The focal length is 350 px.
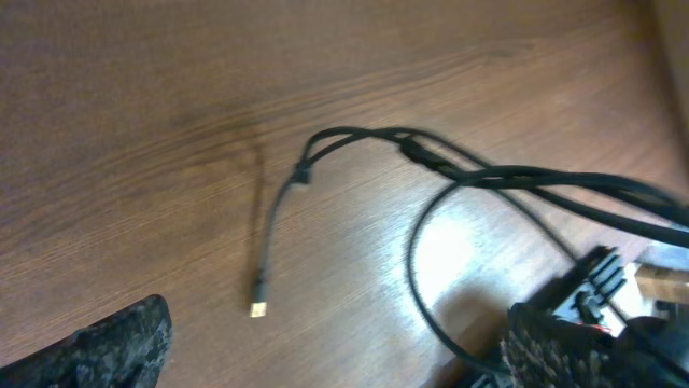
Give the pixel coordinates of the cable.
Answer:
[355,137]

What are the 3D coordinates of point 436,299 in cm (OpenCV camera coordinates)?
(10.3, 11.8, 39.6)

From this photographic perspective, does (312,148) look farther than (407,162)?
No

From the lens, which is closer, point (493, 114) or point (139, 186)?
point (139, 186)

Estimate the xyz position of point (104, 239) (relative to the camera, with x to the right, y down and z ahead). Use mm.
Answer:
(-183, 34, 264)

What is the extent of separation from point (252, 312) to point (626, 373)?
0.288m

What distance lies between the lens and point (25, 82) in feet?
0.816

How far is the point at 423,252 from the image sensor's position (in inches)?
15.38

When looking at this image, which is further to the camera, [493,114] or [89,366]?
[493,114]

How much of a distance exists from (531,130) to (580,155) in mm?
115

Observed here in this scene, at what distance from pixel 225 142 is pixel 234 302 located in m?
0.139

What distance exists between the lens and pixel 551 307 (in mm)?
453

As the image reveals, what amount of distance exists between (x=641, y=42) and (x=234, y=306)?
78.9 centimetres

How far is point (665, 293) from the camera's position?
581 mm

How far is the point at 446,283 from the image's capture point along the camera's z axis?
402mm

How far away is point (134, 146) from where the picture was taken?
0.903 feet

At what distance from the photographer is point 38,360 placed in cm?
6.1

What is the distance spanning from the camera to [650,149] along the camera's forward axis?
614 mm
